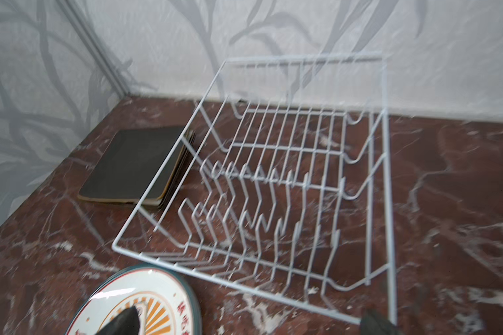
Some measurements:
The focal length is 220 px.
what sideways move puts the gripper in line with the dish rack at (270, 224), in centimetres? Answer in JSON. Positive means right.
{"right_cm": 5}
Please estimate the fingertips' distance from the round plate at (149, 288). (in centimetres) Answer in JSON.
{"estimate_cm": 32}
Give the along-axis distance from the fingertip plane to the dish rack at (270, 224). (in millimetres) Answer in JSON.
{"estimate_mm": 270}
